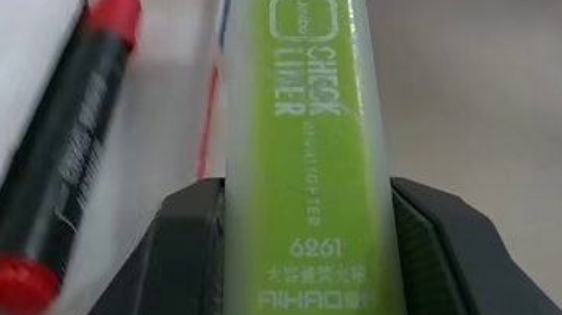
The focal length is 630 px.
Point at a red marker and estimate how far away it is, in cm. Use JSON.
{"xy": [21, 276], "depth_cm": 14.2}
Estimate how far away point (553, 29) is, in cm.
24.4
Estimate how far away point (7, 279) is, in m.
0.141
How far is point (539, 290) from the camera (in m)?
0.066
